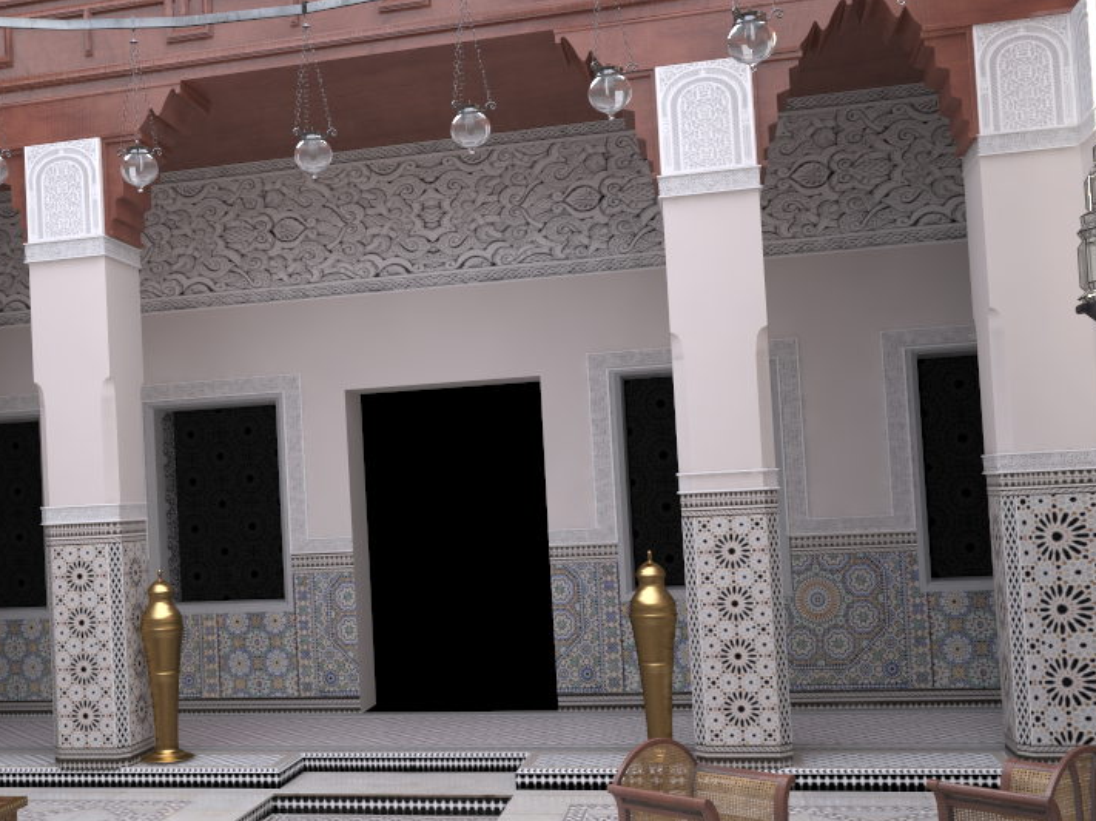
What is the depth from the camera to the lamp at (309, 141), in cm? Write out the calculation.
Edges: (305, 9), (305, 174)
Physical span parallel to the image plane ≈ 34.2 cm
Apparent span = 174 - 9 = 165 px
Focal length ≈ 1370 px
Distance from the camera = focal length · physical span / apparent span = 1370 · 34.2 / 165 = 284.0 cm
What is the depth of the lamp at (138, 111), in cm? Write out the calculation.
Edges: (135, 30), (126, 182)
Physical span parallel to the image plane ≈ 32.1 cm
Apparent span = √((135 - 126)² + (182 - 30)²) = 152 px
Distance from the camera = focal length · physical span / apparent span = 1370 · 32.1 / 152 = 289.3 cm
